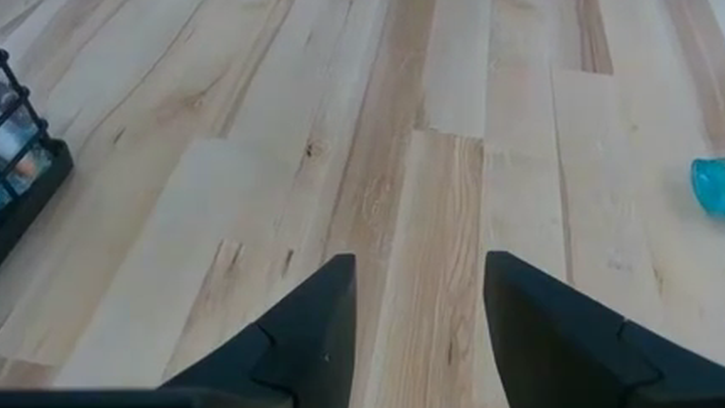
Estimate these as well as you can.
In camera coordinates, pixel x=216, y=19 has a depth of 16.5 inches.
In camera coordinates, pixel x=5, y=306 has a depth of 10.4 inches.
In camera coordinates, pixel x=589, y=255 has a depth of 11.0 inches.
In camera coordinates, pixel x=464, y=295 has a depth of 10.4 inches.
